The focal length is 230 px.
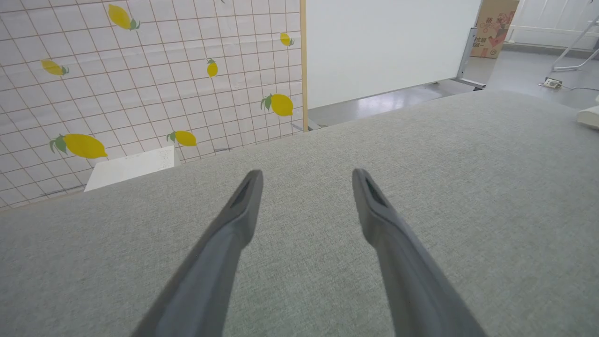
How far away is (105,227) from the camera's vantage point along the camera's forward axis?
0.20 metres

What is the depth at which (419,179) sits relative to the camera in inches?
8.78

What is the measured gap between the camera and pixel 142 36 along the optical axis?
556mm

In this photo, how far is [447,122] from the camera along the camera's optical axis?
1.080 feet

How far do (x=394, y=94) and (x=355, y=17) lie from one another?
1.913 ft

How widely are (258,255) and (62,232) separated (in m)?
0.18

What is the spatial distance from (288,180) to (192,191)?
9.6cm

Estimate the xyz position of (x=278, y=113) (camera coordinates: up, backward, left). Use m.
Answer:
(0.172, -0.829, 0.074)

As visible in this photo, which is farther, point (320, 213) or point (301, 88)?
point (301, 88)

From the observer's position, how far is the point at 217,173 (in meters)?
0.25

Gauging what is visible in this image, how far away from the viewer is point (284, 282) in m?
0.15

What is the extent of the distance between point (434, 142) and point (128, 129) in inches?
29.99

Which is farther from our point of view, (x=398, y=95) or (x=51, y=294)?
(x=398, y=95)

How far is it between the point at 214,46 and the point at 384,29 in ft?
2.57

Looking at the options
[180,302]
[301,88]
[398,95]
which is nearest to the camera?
[180,302]

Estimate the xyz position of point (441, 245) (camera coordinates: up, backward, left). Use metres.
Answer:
(-0.062, -0.162, -0.103)

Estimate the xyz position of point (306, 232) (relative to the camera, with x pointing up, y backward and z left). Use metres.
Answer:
(-0.056, -0.176, -0.006)

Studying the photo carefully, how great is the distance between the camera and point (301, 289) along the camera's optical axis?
0.14 meters

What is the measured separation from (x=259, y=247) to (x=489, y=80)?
2127mm

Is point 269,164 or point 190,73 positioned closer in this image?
point 269,164

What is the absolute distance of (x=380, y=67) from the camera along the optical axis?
112.1cm

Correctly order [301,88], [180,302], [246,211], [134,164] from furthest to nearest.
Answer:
[301,88] > [134,164] > [246,211] > [180,302]

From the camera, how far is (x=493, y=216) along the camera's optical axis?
0.18m
